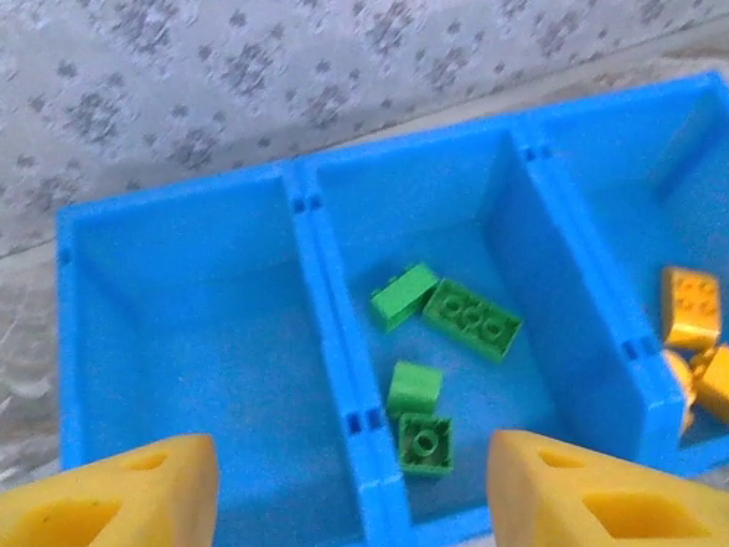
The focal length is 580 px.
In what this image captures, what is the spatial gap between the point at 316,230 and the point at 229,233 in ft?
0.28

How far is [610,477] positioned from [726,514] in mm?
12

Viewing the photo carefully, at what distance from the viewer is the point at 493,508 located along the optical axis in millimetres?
93

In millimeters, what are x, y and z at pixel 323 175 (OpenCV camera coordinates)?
(-27, -64, 371)

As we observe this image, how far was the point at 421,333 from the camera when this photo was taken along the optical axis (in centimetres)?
43.0

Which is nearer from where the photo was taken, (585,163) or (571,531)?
(571,531)

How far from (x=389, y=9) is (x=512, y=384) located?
11.43 inches

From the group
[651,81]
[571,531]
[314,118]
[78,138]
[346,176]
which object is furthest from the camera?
[651,81]

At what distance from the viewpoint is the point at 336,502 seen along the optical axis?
38.0cm

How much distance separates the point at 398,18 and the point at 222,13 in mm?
140

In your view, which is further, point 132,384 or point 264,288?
point 264,288

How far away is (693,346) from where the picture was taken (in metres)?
0.42

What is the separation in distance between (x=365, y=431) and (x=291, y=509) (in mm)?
122

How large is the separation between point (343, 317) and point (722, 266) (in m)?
0.30

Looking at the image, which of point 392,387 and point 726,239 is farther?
point 726,239

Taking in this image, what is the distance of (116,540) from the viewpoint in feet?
0.20

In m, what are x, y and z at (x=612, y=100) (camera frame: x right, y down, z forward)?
(0.169, -0.118, 0.392)

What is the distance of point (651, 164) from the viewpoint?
0.47 metres

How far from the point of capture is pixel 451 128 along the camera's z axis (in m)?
0.38

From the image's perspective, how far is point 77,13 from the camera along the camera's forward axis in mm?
328

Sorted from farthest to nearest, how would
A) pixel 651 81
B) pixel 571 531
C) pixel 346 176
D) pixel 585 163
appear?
pixel 651 81 > pixel 585 163 > pixel 346 176 > pixel 571 531

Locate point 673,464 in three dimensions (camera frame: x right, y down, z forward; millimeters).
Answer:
(178, 110, 341)

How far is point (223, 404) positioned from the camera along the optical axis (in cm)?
40.6
